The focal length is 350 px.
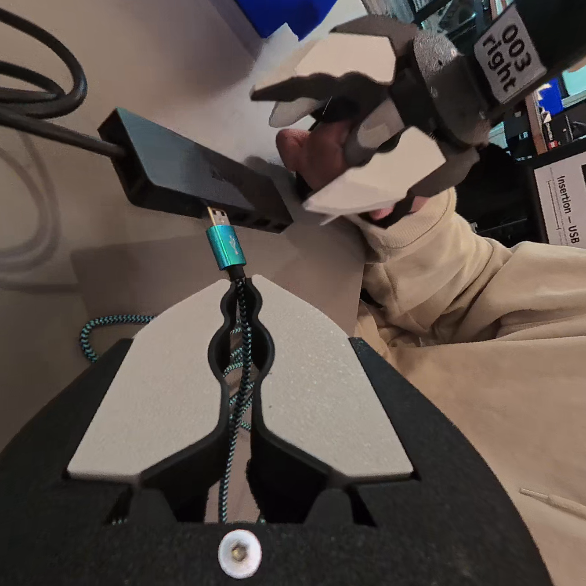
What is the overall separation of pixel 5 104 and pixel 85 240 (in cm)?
7.9

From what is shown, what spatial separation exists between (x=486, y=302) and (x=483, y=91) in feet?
0.885

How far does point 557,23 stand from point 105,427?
256 millimetres

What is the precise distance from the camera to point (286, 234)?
11.23 inches

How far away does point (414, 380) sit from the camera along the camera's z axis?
448 millimetres

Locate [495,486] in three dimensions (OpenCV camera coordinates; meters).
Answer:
(0.034, 0.034, 0.065)

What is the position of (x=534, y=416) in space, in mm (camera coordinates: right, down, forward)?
(223, 117, 364)

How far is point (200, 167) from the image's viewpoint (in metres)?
0.134

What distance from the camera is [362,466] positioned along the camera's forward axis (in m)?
0.065

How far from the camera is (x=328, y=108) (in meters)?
0.227

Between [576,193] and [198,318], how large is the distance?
2.832ft

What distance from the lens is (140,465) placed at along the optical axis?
0.195 ft

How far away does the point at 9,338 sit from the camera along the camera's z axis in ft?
0.405

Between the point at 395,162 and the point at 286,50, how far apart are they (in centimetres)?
23.6

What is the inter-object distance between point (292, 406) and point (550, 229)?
2.787 feet

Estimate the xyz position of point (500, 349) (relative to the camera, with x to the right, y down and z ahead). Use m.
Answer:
(0.216, 0.061, 0.410)

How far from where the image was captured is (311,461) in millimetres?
65

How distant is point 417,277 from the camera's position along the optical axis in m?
0.422
